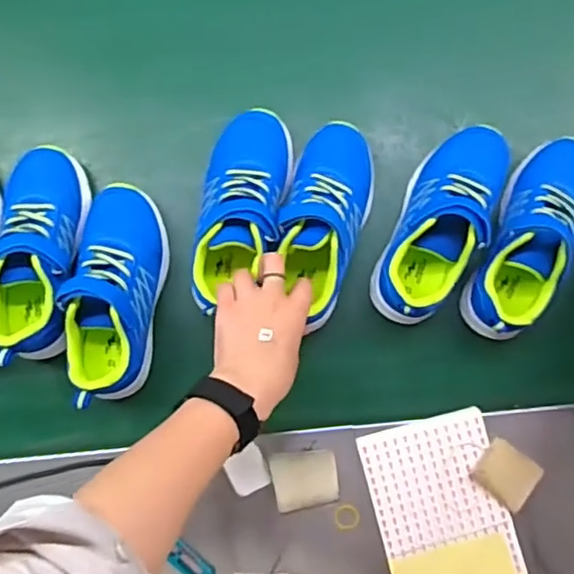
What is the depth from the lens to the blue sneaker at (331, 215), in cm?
56.3
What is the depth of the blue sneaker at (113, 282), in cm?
55.9
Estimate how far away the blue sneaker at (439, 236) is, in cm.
55.8
